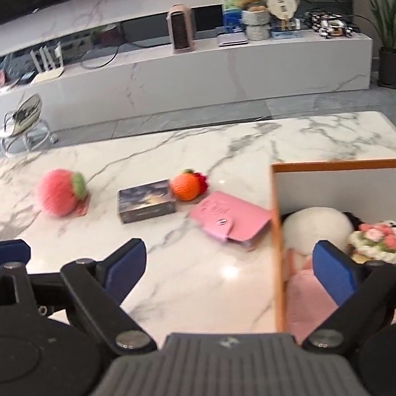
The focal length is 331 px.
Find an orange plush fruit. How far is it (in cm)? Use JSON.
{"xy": [186, 184], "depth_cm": 49.8}
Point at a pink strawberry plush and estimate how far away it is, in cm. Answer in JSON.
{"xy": [61, 198], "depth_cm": 48.8}
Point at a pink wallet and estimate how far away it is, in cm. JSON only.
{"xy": [230, 218], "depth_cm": 44.3}
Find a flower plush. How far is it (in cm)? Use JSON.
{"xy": [381, 242], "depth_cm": 30.4}
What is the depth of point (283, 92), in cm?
172.9
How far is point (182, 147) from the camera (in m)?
0.649
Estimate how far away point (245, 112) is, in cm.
165.2
